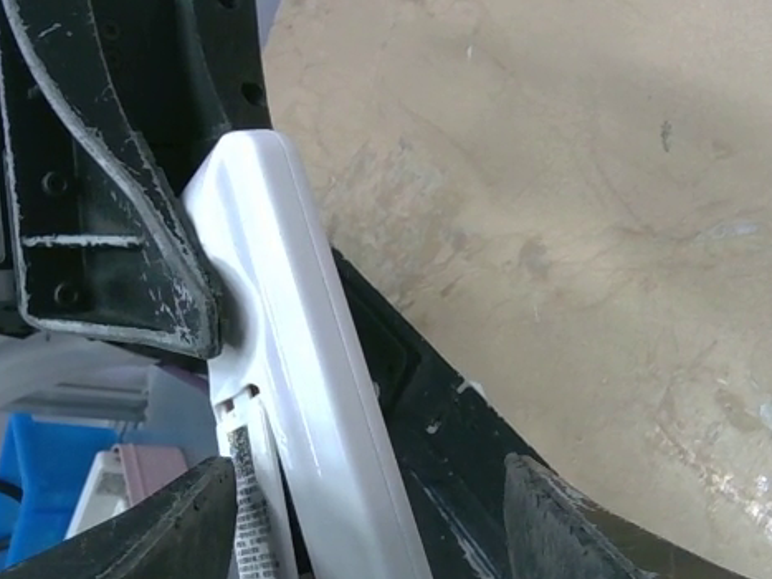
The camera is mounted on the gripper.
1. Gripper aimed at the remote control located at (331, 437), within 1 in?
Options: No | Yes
Yes
